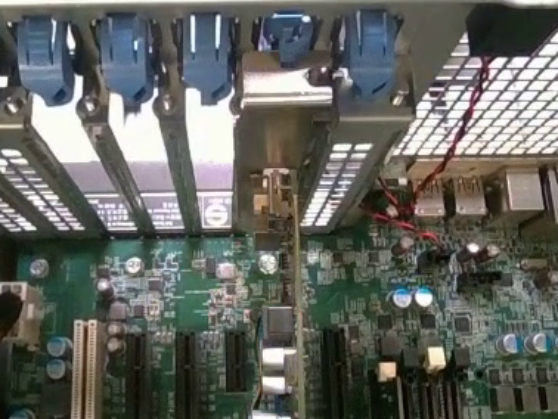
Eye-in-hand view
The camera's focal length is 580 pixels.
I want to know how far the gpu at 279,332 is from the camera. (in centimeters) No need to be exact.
Estimated at 15 cm.

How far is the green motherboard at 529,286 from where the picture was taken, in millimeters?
About 261 mm.

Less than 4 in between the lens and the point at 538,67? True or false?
False

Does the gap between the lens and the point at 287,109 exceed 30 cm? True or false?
False

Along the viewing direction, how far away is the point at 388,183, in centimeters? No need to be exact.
24 cm.

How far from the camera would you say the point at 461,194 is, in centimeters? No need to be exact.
About 26 cm from the camera.

